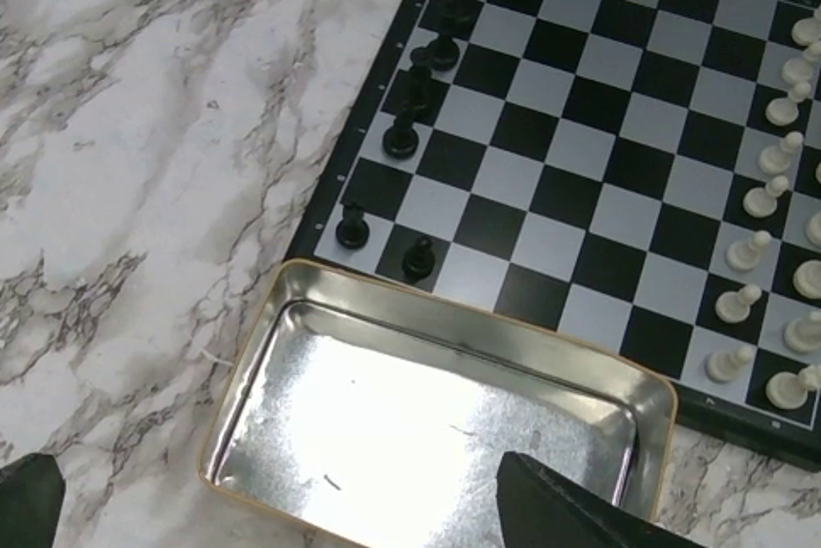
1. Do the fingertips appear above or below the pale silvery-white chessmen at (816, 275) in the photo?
below
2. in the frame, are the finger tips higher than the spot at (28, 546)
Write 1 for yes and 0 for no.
1
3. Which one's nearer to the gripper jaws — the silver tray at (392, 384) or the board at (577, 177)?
silver tray
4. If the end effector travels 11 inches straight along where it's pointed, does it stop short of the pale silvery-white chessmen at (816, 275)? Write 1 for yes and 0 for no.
0
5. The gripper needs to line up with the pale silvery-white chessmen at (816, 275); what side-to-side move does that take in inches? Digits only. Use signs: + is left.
-10.3
